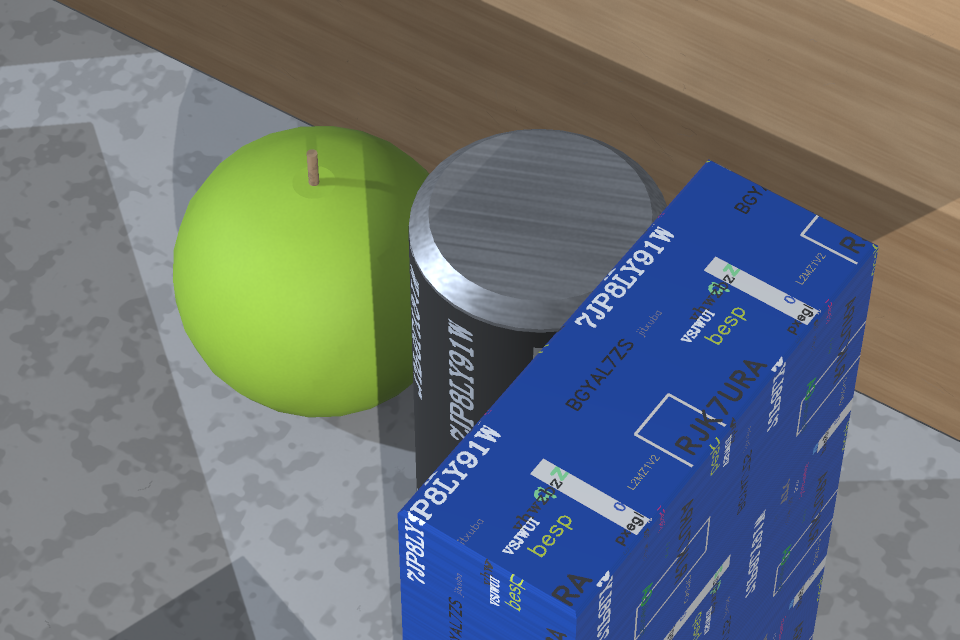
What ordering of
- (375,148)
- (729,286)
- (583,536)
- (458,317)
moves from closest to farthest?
(583,536) → (729,286) → (458,317) → (375,148)

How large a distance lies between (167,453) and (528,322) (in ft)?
0.554

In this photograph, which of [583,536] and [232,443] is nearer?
[583,536]

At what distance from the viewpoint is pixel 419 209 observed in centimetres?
58.0

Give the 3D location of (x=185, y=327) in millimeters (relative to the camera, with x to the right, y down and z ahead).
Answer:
(-71, 2, 690)

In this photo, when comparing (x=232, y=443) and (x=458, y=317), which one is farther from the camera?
(x=232, y=443)

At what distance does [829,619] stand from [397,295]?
0.416 feet

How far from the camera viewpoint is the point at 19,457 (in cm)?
70.4

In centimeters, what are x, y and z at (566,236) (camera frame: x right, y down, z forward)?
(1.7, -1.7, 57.2)

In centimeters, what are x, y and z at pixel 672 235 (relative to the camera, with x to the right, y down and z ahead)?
(3.4, -1.5, 51.0)

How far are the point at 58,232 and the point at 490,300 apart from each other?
8.53 inches

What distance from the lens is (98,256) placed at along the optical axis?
74.3 centimetres

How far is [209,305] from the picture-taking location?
673mm

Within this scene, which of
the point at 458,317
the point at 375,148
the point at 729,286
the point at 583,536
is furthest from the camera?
the point at 375,148

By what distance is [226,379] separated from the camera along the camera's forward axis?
689mm

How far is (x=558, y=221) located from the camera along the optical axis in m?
0.575

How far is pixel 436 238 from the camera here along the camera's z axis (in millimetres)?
572

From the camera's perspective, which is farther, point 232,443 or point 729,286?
point 232,443

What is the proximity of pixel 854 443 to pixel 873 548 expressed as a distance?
1.22 inches

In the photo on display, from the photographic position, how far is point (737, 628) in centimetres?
55.3

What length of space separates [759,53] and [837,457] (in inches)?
26.22

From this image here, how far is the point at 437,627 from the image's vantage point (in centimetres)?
49.3

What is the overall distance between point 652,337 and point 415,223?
0.312 feet
